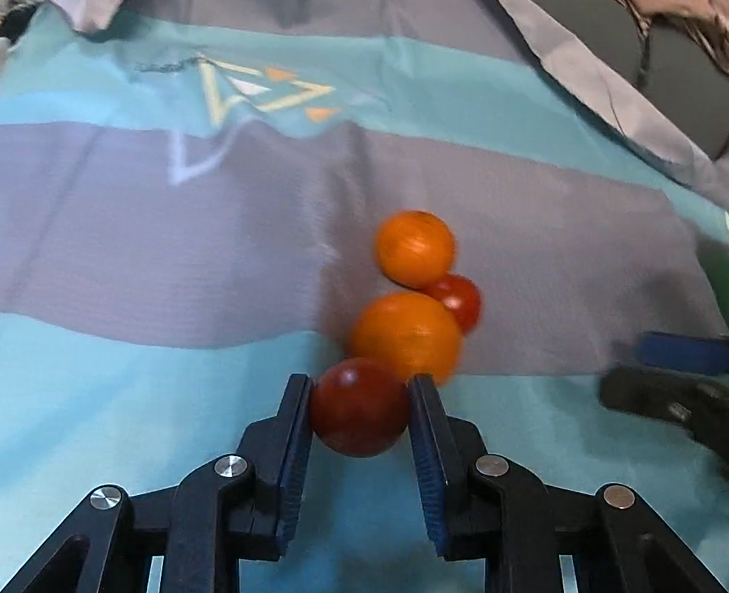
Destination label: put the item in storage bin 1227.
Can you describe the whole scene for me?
Two black gripper fingers hold a small, round, dark red fruit over a teal and grey fabric. Just beyond it are two orange fruits and another red one, grouped together. The fabric has a pattern of yellow, white and orange shapes, and part of a dark object shows at the right edge.
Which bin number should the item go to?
Bin 1227.
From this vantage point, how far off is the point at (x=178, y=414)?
15.5 centimeters
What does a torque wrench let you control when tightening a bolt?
The amount of torque applied.
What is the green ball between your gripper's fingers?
It's dark red, not green, and looks like a small tomato.
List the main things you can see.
Gripper fingers, round red and orange fruits, patterned fabric, a dark object at the right edge.
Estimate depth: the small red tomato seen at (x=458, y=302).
19.9 centimeters
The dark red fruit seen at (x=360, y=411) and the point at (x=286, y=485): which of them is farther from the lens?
the dark red fruit seen at (x=360, y=411)
